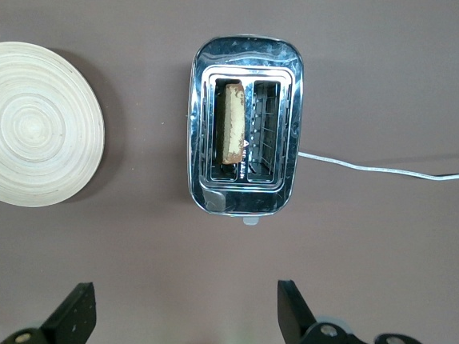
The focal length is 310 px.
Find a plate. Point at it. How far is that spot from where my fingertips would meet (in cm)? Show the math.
Where the fingertips would meet: pixel (187, 286), depth ≈ 16.4 cm
Plate: pixel (26, 122), depth ≈ 59.2 cm
Forward = object depth - fingertip depth = 59.2 - 16.4 = 42.8 cm
Right of the fingertips ≈ -33.7 cm
Down from the fingertips ≈ -15.9 cm
Distance = √(forward² + right² + down²) = √(42.8² + (-33.7)² + (-15.9)²) = 56.7 cm
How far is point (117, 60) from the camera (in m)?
0.579
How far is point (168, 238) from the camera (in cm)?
64.9
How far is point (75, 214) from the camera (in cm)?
64.2
